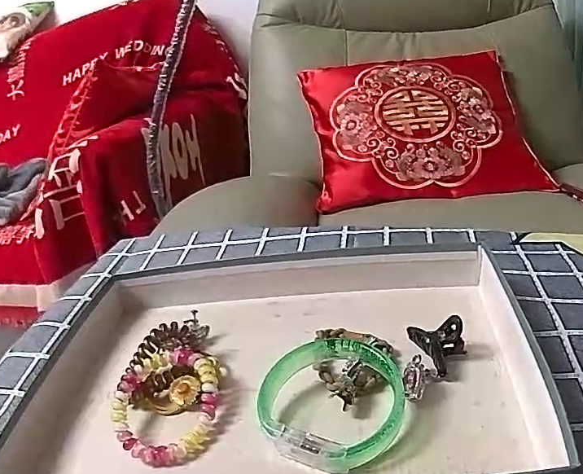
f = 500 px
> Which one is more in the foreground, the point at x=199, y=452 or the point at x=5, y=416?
The point at x=199, y=452
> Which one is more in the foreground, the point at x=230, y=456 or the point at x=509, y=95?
The point at x=230, y=456
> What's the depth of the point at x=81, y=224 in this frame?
90.6 centimetres
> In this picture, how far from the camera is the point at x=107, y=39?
144.6 centimetres
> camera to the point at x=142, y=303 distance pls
39.4 centimetres
